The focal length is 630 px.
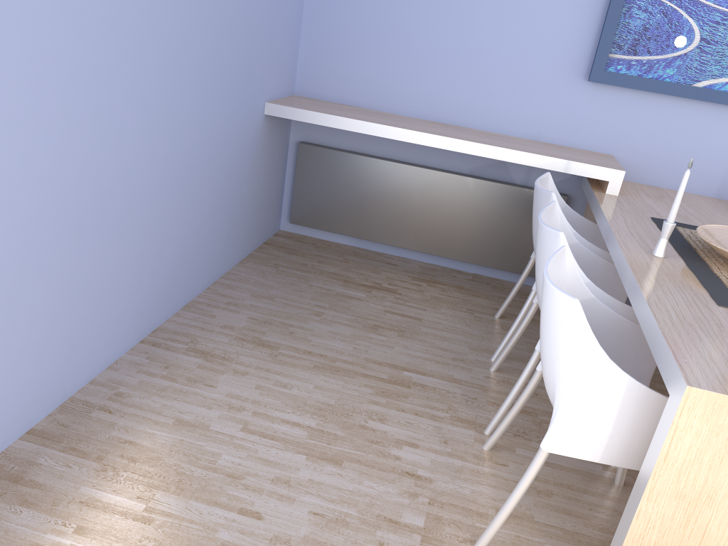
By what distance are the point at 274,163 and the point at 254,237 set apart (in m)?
0.45

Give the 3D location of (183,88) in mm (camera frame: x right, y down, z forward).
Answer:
(-691, -708, 2418)

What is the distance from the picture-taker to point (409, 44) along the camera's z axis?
3457 mm

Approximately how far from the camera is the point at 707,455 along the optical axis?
4.55 feet

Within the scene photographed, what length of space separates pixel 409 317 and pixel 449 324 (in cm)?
20

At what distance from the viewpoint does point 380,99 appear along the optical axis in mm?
3596

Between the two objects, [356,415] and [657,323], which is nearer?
[657,323]

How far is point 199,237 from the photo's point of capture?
286cm

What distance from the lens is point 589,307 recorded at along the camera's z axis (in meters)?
1.95

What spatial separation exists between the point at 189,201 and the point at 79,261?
2.40 feet

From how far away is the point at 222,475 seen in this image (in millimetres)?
1904

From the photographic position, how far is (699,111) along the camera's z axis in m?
3.25

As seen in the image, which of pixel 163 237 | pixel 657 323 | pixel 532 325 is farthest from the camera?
pixel 532 325

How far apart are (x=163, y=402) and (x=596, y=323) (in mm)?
1468

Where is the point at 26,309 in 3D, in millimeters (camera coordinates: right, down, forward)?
(-975, 106, 1823)

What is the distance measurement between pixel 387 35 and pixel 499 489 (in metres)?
2.48

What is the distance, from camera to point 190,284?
9.44ft

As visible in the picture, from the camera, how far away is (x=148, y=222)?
7.83 ft

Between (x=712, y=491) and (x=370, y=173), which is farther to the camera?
(x=370, y=173)

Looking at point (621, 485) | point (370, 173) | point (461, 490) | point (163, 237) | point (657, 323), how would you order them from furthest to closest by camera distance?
point (370, 173) > point (163, 237) > point (621, 485) > point (461, 490) > point (657, 323)

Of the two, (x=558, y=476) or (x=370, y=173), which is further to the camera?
(x=370, y=173)

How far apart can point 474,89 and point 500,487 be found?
2.22 m

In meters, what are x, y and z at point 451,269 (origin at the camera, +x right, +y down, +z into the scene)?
(0.53, -0.02, 3.82)
